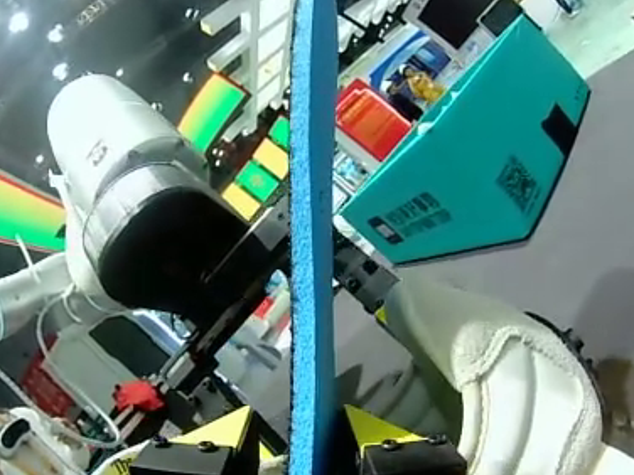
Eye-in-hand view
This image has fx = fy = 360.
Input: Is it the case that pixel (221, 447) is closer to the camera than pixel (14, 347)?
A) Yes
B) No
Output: A
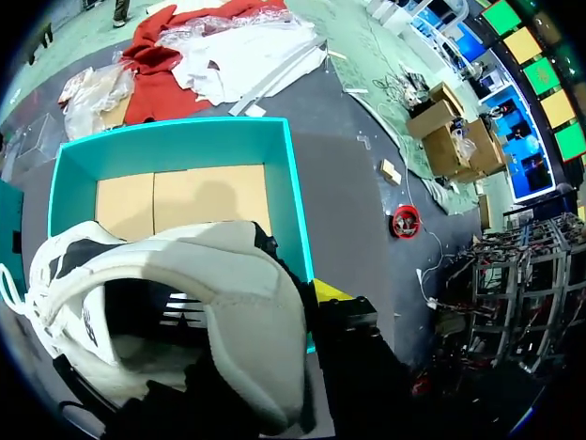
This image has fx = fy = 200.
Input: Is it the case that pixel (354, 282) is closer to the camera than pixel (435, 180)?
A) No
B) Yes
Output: B
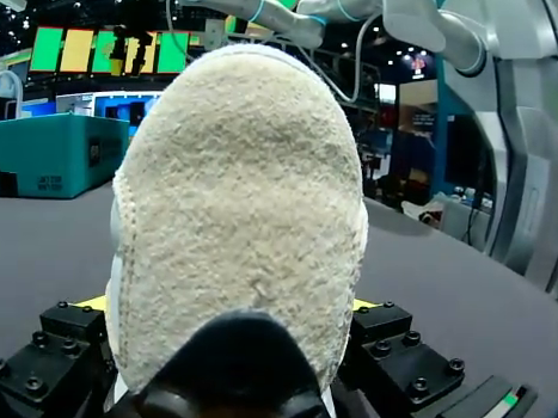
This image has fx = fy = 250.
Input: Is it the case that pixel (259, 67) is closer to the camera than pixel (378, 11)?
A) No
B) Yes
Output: B
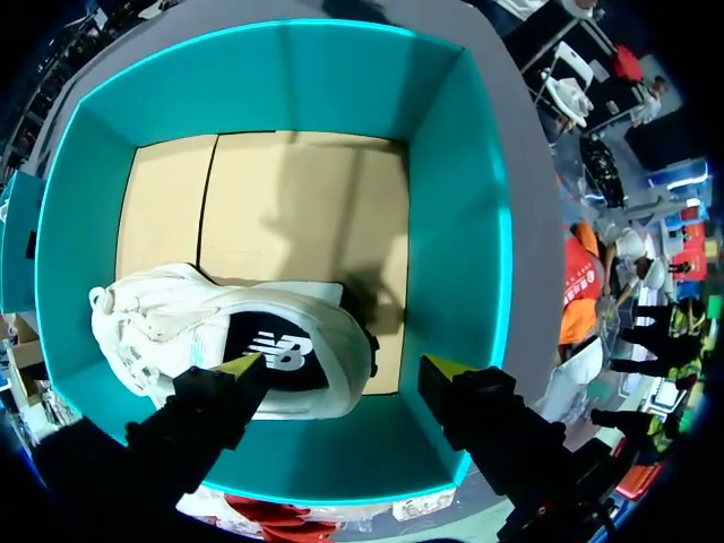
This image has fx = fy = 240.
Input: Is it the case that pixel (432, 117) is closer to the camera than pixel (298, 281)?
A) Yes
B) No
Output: A
